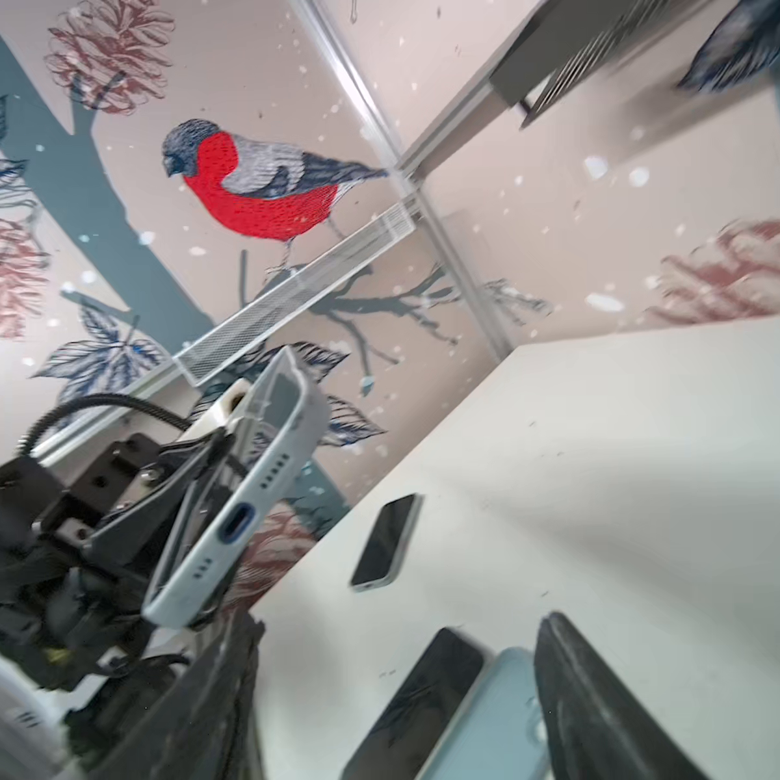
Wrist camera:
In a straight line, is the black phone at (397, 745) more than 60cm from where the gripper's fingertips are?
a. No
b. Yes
a. No
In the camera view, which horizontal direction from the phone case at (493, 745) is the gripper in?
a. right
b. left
b. left
